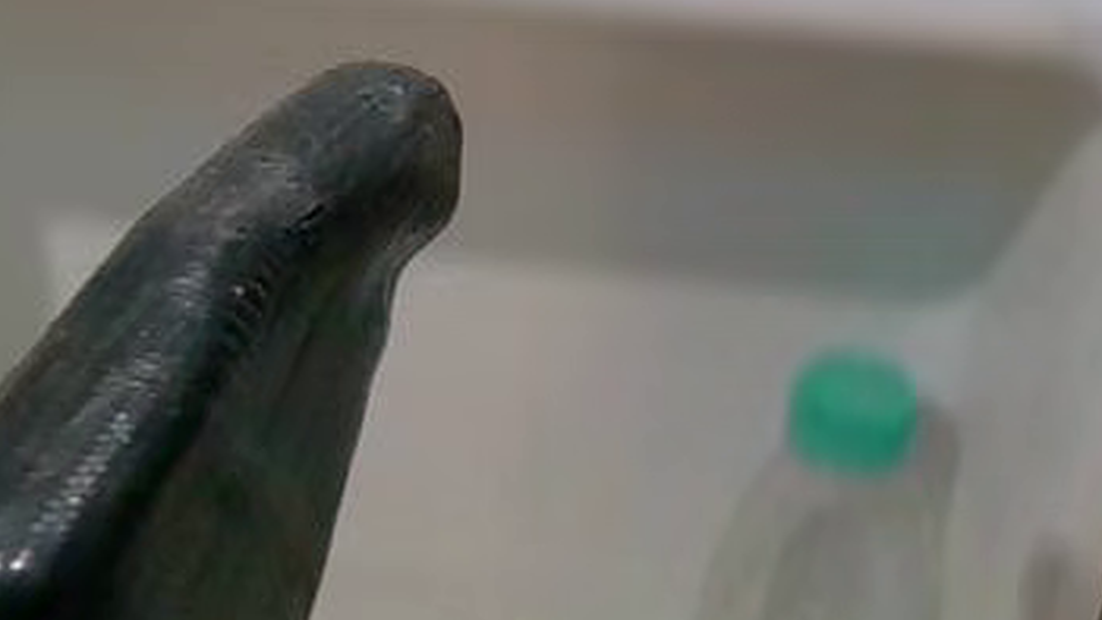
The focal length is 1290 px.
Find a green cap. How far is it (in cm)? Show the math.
Location: (851, 413)
Opposite edges: (788, 410), (917, 410)
Apparent size = 917 - 788 = 129 px
True size ≈ 3.0 cm
Depth = focal length × true size / apparent size = 1290 × 3.0 / 129 = 30.0 cm
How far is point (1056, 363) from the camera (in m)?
0.250
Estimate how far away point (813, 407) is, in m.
0.296
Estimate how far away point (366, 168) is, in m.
0.085
